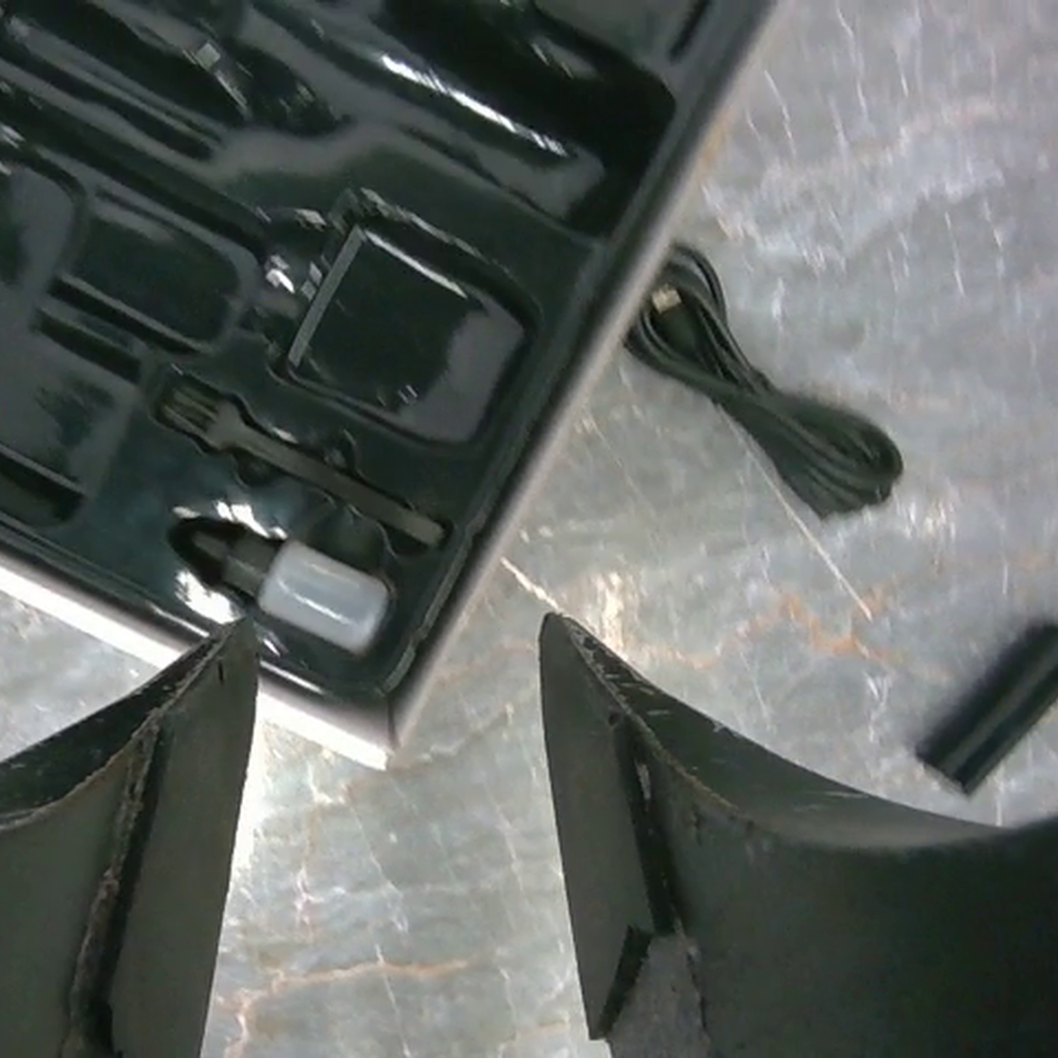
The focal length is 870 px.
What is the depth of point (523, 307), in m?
0.230
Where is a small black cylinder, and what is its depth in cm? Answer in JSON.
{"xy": [1048, 660], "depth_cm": 28.5}
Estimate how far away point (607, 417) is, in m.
0.284
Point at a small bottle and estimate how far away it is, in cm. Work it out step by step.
Position in the image: (338, 605)
Opposite edges: (181, 529), (380, 624)
Size in pixels = sqrt((380 - 181)**2 + (624 - 529)**2) = 221 px
True size ~ 5.8 cm
Distance = focal length * true size / size in pixels = 870 * 5.8 / 221 = 22.8 cm
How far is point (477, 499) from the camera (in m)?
0.230
